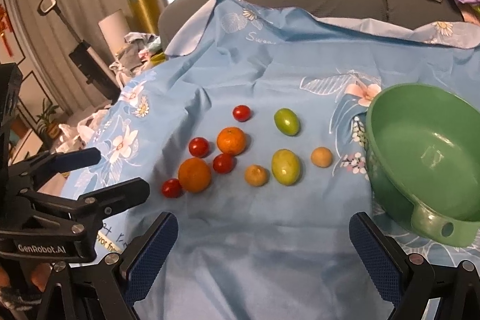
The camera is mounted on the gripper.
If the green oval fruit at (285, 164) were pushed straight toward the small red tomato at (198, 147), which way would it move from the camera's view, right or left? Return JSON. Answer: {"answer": "left"}
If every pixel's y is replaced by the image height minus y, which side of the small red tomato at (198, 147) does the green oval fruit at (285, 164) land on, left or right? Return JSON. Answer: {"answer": "right"}
